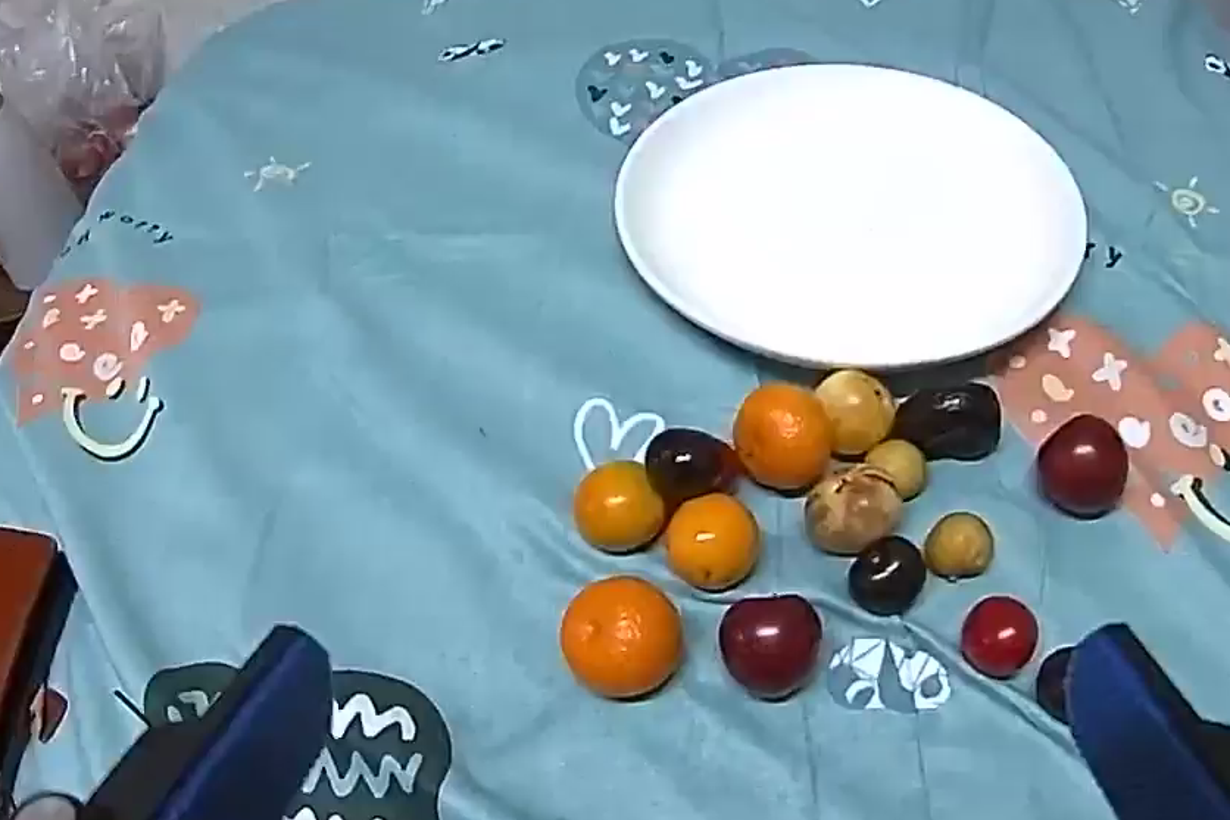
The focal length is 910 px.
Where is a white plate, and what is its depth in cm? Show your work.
Location: (824, 211)
Edges: (615, 217), (1086, 217)
Span in the image = 1086 − 615 = 471 px
Actual span ≈ 25.9 cm
Depth = focal length × actual span / span in the image = 910 × 25.9 / 471 = 50.0 cm
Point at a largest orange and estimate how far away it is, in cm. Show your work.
Location: (620, 636)
Edges: (559, 637), (681, 637)
Span in the image = 681 − 559 = 122 px
Actual span ≈ 4.6 cm
Depth = focal length × actual span / span in the image = 910 × 4.6 / 122 = 34.3 cm
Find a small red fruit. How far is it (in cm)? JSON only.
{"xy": [1085, 464], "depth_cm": 36.1}
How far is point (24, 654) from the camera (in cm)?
32.6
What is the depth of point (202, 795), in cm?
7.5
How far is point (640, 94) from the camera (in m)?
0.592
